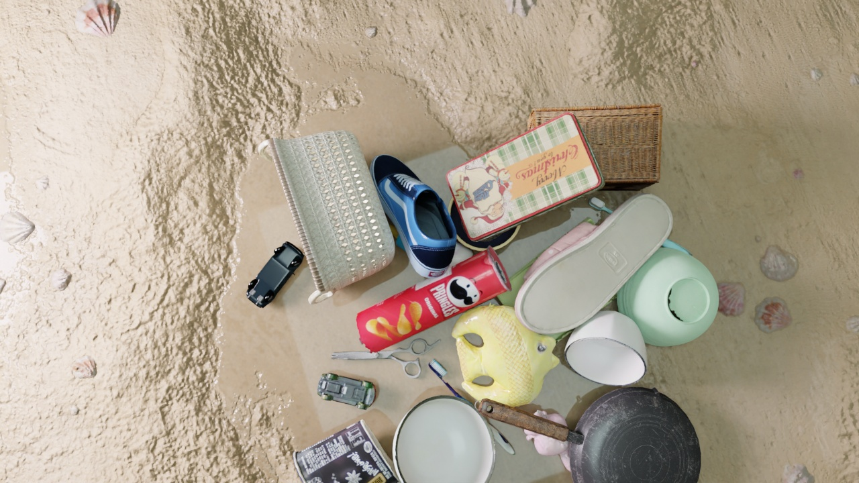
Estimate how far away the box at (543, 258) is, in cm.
94.5
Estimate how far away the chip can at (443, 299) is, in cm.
91.5
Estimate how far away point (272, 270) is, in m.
0.96
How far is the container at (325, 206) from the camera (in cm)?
91.7
